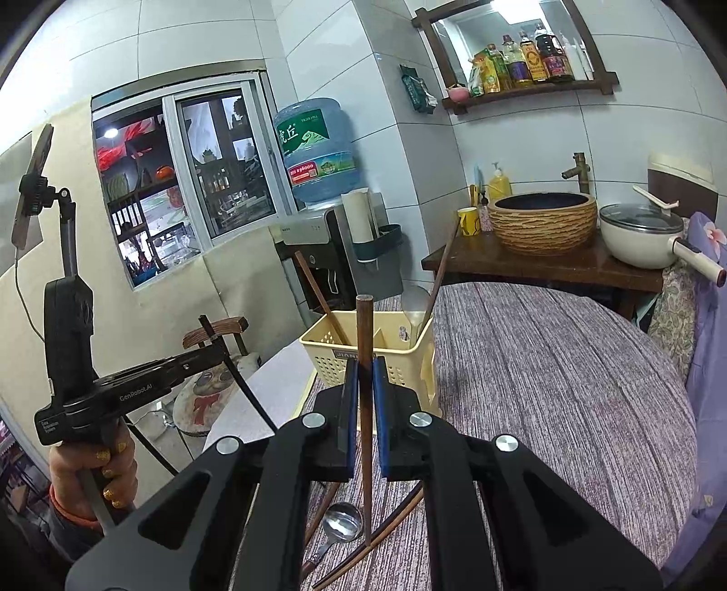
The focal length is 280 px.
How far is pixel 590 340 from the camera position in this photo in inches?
13.69

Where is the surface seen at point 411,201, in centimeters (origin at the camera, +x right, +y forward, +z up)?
(17.0, 93.7, 32.7)

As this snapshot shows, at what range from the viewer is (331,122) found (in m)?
0.842

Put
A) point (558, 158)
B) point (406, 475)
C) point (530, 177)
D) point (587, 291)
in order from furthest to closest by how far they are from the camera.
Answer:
point (530, 177)
point (558, 158)
point (587, 291)
point (406, 475)

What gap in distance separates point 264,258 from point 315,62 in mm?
886

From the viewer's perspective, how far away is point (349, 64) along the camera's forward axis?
0.788 m

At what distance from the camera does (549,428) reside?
0.255m

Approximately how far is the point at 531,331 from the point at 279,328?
0.976m

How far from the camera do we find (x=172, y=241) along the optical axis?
939 millimetres

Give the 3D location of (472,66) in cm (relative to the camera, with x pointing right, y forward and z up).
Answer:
(45.2, 80.6, 94.8)

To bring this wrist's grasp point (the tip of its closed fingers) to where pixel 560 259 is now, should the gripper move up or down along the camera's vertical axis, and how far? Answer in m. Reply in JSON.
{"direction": "up", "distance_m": 0.134}

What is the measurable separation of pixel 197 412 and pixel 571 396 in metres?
0.830

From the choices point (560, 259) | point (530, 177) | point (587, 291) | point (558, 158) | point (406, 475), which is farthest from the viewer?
point (530, 177)

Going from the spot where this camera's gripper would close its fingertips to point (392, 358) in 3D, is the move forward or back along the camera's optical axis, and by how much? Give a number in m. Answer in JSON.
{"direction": "forward", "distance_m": 0.124}

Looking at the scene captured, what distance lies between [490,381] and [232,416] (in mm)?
438

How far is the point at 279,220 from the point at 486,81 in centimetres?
102.6

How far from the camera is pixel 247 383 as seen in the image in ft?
1.716

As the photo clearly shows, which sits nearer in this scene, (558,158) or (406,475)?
(406,475)

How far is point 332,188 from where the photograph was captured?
938 millimetres

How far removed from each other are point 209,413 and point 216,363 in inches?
22.27

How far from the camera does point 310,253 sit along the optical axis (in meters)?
1.009

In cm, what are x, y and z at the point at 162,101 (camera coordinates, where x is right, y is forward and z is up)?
(-78.9, 67.8, 75.5)

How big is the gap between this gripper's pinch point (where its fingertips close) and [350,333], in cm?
23.3

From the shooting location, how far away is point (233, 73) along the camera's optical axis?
83.1cm

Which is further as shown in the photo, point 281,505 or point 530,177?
point 530,177

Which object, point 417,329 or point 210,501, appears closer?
point 210,501

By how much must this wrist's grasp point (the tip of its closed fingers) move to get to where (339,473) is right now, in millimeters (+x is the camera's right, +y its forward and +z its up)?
(-7, -67, -10)
